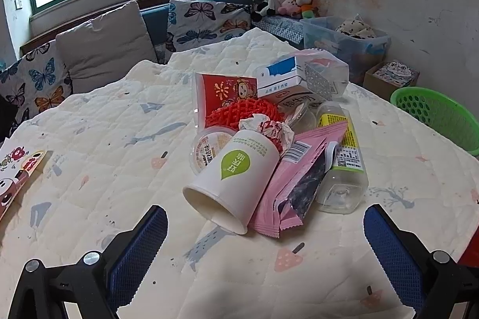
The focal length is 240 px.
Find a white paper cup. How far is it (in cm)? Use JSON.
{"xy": [227, 190], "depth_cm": 18.6}
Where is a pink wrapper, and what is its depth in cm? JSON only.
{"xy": [269, 220], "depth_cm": 19.9}
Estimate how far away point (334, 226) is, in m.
0.231
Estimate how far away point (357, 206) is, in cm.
24.6
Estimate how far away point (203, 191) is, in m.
0.181
